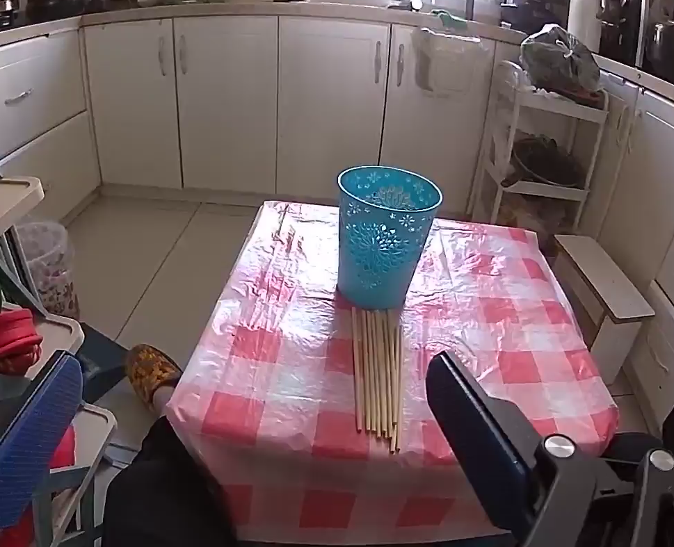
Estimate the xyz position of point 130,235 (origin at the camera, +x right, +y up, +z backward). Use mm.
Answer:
(-740, 132, -1410)

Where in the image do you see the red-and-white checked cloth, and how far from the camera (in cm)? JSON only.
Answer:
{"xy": [485, 339], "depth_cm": 54.9}

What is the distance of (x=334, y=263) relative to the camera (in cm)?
65.5

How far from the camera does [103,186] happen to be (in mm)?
1577

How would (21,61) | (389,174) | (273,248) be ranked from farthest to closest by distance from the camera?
(21,61), (273,248), (389,174)

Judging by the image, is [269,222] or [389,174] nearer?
[389,174]

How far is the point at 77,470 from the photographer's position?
374mm

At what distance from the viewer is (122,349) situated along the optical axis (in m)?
0.968

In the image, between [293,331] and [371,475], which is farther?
[293,331]

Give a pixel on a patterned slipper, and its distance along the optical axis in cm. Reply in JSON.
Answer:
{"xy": [151, 374], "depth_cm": 85.2}

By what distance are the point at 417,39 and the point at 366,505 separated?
1.290 metres

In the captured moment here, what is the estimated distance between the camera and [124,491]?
1.202 feet

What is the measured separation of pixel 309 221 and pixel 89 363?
0.662 meters

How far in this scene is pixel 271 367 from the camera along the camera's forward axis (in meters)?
0.472

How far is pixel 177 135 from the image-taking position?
4.765ft

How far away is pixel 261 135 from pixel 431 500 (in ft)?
4.366

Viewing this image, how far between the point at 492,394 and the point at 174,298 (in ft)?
3.218

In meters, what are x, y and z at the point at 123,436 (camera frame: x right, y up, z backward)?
(-0.439, -0.365, -0.791)

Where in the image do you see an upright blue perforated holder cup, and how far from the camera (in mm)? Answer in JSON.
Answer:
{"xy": [387, 235], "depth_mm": 502}

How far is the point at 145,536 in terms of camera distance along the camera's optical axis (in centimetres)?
31.4
